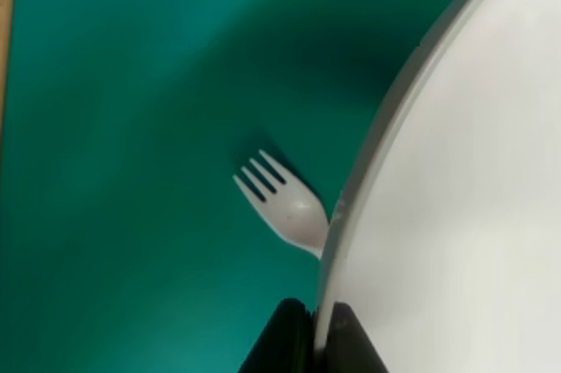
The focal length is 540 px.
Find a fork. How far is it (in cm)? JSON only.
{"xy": [289, 208], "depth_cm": 25.3}
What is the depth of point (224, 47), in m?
0.239
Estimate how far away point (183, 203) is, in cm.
24.6
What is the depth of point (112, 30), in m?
0.226
